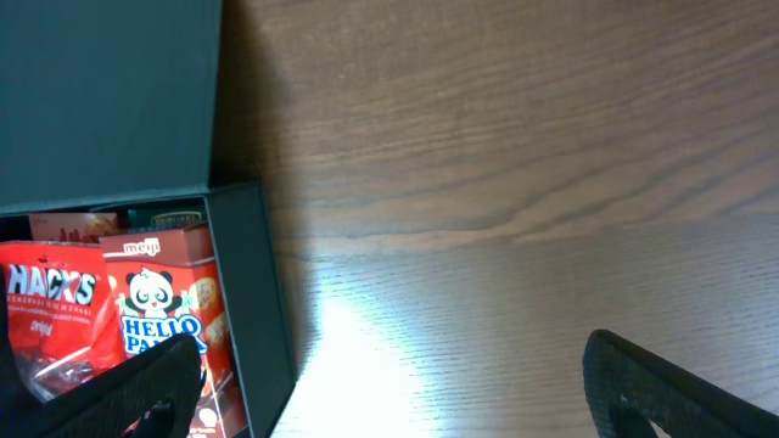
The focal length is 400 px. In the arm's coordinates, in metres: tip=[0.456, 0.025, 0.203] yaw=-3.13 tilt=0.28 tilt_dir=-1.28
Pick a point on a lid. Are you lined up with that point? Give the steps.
Lid: at (110, 62)
Going straight down, the gripper lands at: (409, 220)
Gap right in the image ≈ -0.202 m
Gap up in the image ≈ 0.109 m
Image right, in the arm's axes = (cos(yaw), sin(yaw)) = (cos(-3.13), sin(-3.13)) = (-1.000, -0.012)
Image up, in the arm's axes = (-sin(yaw), cos(yaw)) = (0.012, -1.000)
Move = gap right × image right + gap up × image up = -0.202 × (-1.000, -0.012) + 0.109 × (0.012, -1.000) = (0.203, -0.107) m
Target = tip + move = (0.456, 0.025) + (0.203, -0.107) = (0.659, -0.082) m
Distance to move = √(0.203² + (-0.107)²) = 0.229 m
Lined up (within 0.02 m)? 0.229 ≥ 0.02, so no
